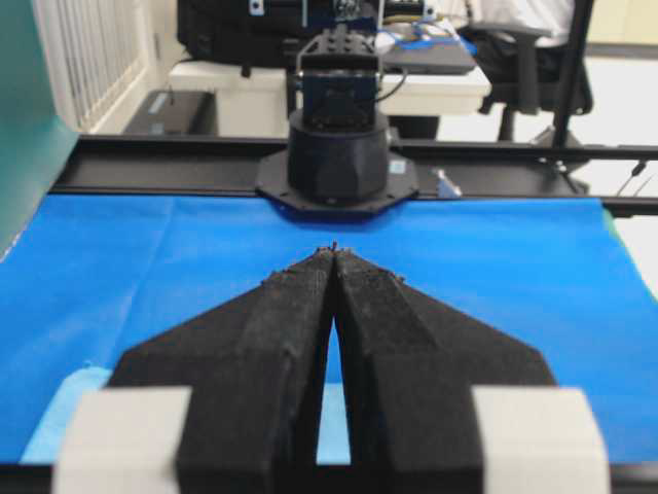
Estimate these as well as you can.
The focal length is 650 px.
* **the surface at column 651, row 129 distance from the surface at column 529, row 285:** 2.739 m
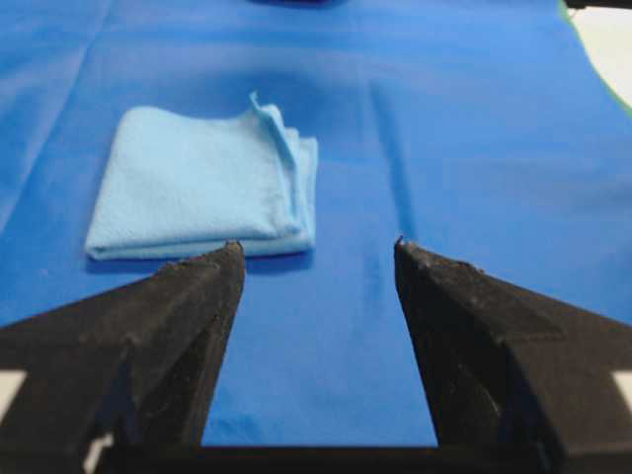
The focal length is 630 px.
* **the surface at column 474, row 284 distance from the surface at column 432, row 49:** 0.589 m
